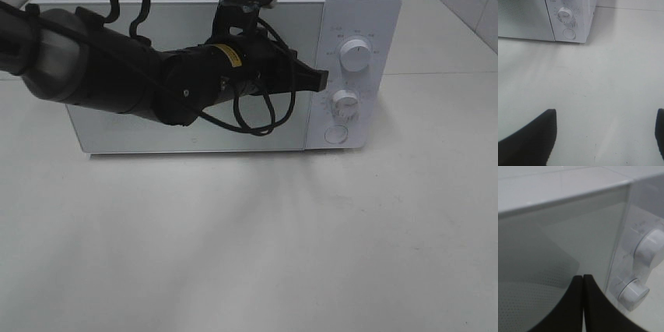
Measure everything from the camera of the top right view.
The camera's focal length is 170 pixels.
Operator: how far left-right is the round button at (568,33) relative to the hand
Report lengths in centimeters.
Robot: 10.3 cm to the left.
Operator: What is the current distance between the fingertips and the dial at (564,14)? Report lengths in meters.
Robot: ~0.378 m.
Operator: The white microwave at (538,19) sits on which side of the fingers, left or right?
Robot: Left.
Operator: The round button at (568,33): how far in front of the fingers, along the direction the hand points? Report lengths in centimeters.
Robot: ~40.9 cm.
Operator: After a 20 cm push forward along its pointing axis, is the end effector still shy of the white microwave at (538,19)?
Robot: Yes.
